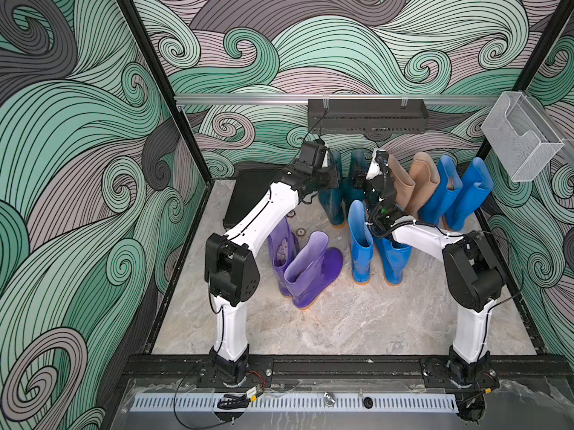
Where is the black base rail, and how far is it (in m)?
(261, 369), 0.751 m
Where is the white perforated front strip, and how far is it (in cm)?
(254, 403), 71.2 cm
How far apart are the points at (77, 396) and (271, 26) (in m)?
1.059
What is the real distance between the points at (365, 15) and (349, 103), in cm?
25.4
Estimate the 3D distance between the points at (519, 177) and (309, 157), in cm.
64.8
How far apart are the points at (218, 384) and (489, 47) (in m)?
1.258
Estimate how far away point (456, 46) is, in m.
0.858
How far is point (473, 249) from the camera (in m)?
0.561
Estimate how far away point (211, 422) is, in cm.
68.6
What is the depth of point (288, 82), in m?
0.950
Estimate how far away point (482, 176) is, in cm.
87.3
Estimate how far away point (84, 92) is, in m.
0.643
